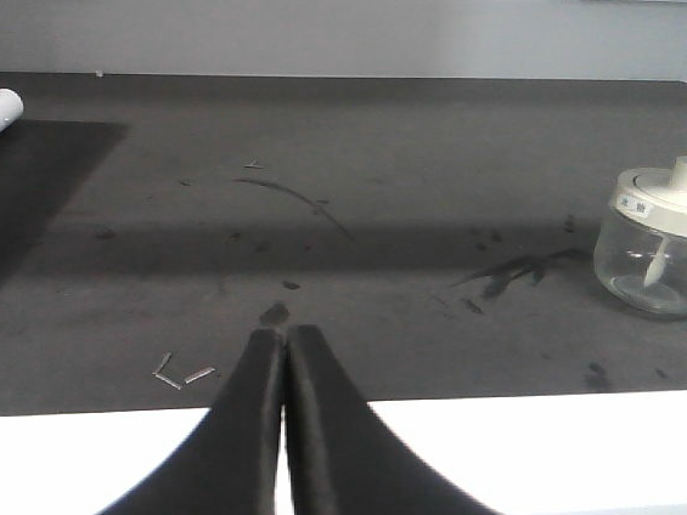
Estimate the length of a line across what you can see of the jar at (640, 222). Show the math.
Real span ≈ 9.7 cm
Opposite edges: (640, 169), (640, 307)
Apparent span = 307 − 169 = 138 px
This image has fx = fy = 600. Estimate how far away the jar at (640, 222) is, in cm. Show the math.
Distance = focal length × real span / apparent span = 600 × 9.7 / 138 = 42.2 cm
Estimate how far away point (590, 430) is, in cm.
29.7
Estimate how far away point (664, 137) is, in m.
0.77
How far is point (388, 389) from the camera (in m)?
0.34
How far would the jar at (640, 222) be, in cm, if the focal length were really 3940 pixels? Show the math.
Distance = focal length × real span / apparent span = 3940 × 9.7 / 138 = 276.9 cm
